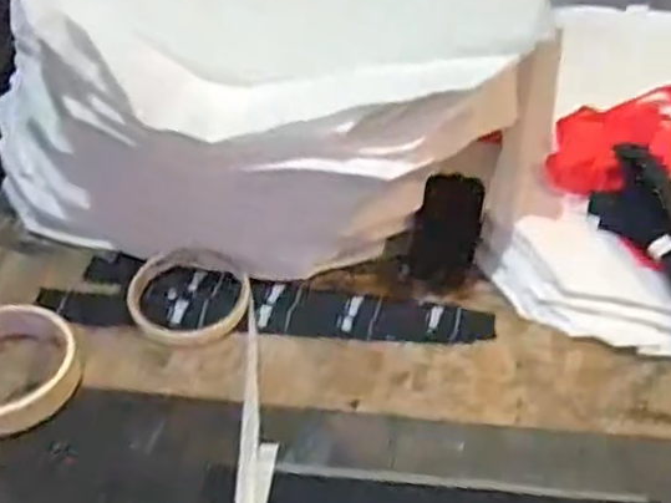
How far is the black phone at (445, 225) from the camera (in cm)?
64.6
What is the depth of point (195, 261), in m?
0.571
